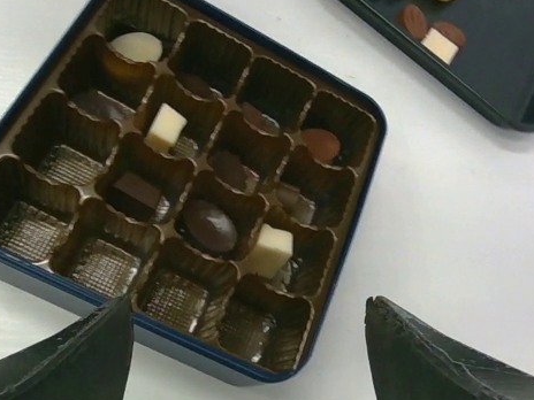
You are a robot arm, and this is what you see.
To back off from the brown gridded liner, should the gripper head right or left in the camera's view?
right
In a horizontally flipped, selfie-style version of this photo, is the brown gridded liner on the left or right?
right
